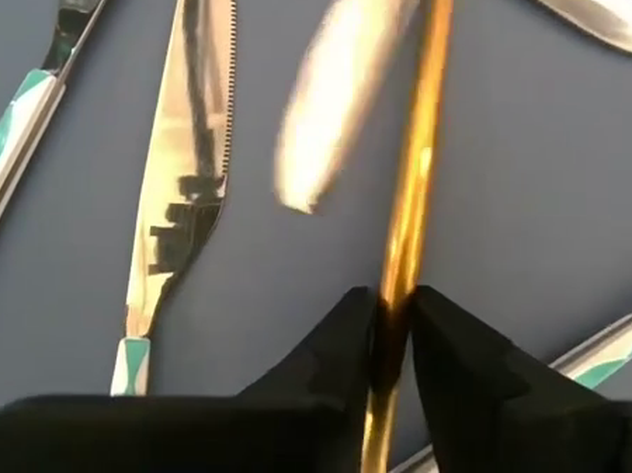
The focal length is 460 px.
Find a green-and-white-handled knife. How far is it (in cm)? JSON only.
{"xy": [180, 178], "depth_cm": 10.0}
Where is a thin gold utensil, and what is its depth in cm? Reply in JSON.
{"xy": [415, 178], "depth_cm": 10.0}
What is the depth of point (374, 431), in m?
0.095
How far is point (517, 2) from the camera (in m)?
0.106
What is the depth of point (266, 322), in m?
0.101
